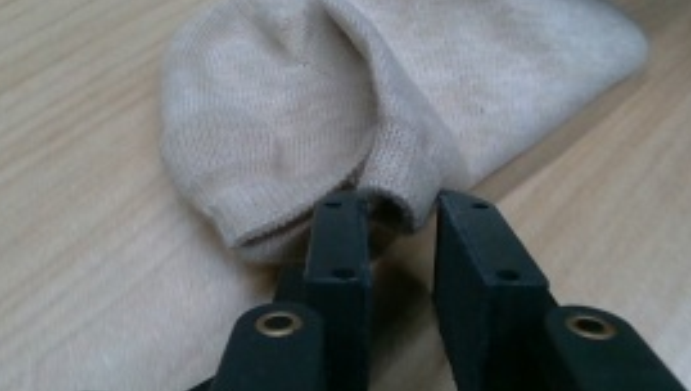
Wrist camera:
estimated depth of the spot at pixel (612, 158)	13 centimetres
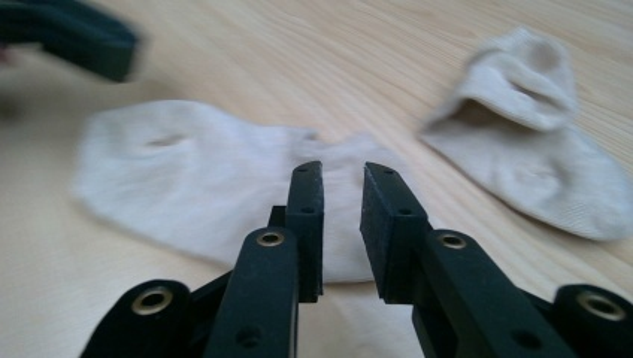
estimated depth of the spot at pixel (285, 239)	7 centimetres
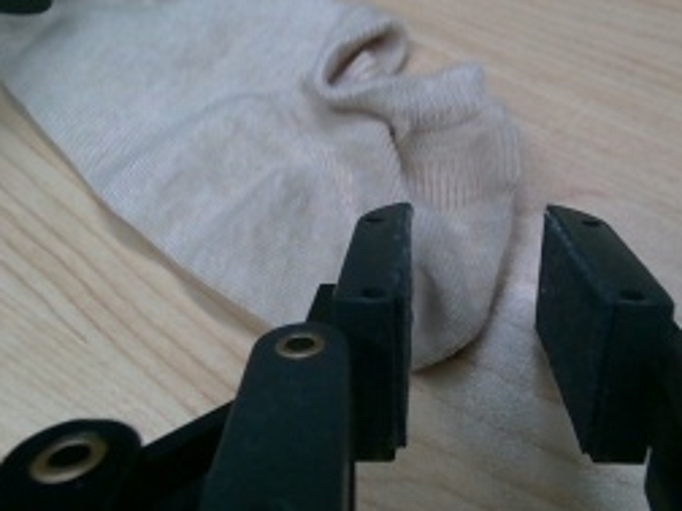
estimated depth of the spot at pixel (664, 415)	7 centimetres
